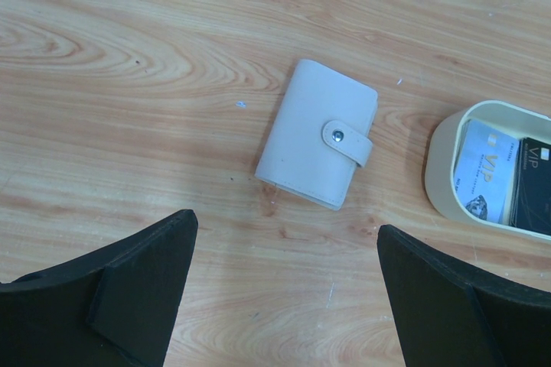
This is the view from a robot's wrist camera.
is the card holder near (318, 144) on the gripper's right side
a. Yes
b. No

a. Yes

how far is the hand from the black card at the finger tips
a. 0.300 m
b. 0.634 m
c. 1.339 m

a. 0.300 m

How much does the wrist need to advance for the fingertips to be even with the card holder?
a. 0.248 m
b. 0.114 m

b. 0.114 m

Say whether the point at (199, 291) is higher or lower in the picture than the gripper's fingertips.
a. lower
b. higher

a. lower

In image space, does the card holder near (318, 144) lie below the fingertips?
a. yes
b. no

b. no

